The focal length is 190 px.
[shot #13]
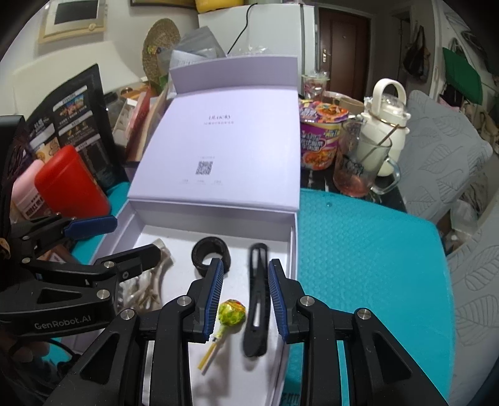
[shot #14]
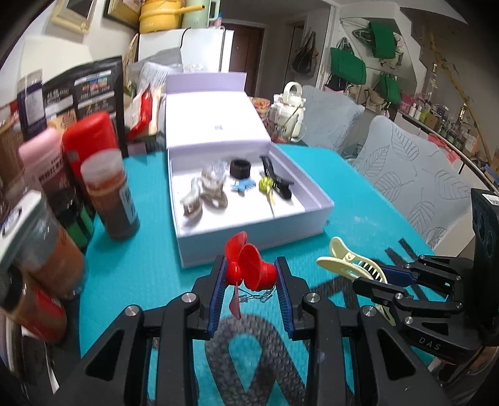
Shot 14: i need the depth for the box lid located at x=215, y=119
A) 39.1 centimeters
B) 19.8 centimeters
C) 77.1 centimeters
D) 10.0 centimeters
A)
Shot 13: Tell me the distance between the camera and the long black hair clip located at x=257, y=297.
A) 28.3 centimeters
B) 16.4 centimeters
B)
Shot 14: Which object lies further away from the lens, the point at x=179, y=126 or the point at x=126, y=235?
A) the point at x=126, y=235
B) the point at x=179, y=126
B)
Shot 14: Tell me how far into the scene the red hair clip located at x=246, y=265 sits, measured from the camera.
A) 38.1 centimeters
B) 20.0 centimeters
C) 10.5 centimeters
C)
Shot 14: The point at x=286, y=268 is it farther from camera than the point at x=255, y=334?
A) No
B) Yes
A)
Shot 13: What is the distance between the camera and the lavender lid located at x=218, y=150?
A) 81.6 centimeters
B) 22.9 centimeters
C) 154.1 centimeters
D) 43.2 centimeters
B)
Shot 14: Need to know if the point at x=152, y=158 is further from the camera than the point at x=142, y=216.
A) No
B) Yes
B)
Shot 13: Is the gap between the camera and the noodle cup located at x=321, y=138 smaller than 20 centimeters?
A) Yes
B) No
B)
